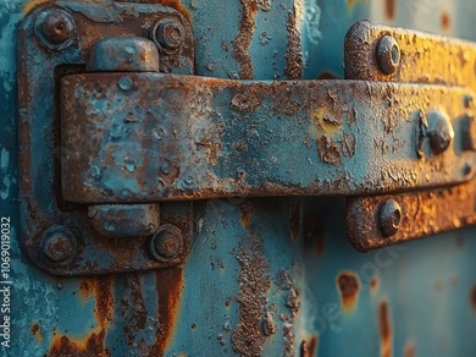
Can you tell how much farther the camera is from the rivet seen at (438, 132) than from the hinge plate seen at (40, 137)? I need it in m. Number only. 0.076
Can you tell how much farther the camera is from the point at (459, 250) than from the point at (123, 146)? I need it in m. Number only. 0.174
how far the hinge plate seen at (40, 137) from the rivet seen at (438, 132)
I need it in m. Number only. 0.187
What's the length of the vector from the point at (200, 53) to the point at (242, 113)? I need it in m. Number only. 0.034
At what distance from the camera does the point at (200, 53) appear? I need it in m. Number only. 0.484
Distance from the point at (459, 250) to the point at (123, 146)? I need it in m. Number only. 0.243
